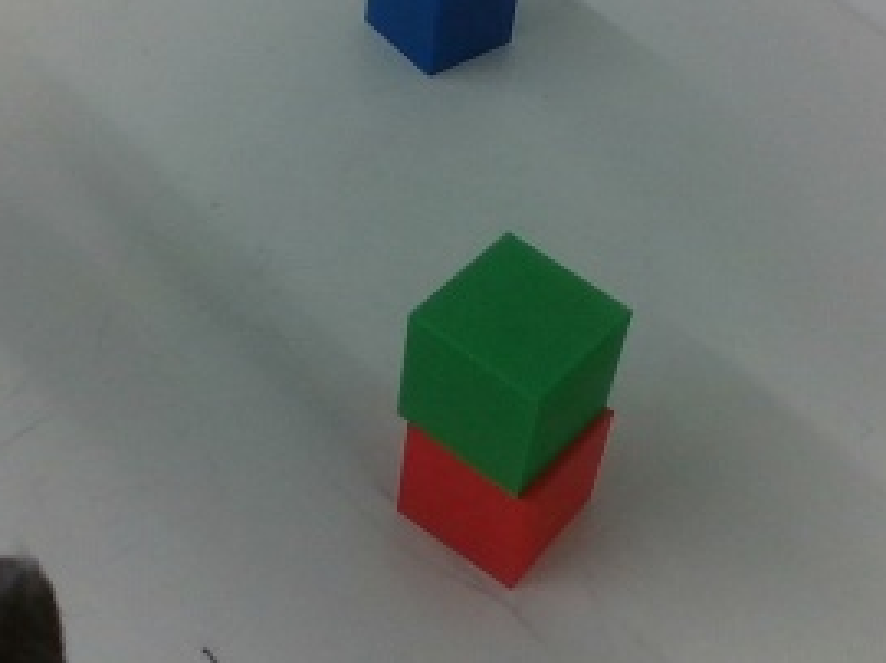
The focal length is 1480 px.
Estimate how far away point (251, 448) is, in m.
0.52
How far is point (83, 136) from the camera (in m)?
0.63
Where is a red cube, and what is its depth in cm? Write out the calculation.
Pixel: (497, 526)
Endpoints: (402, 509), (588, 496)
Span in pixels = sqrt((588 - 402)**2 + (509 - 496)**2) = 186 px
Physical span ~ 6.4 cm
Distance = focal length * physical span / span in pixels = 1480 * 6.4 / 186 = 50.9 cm
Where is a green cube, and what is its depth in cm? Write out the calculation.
Pixel: (520, 329)
Endpoints: (448, 445), (568, 273)
Span in pixels = sqrt((568 - 448)**2 + (445 - 273)**2) = 210 px
Physical span ~ 6.6 cm
Distance = focal length * physical span / span in pixels = 1480 * 6.6 / 210 = 46.5 cm
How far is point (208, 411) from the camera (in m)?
0.53
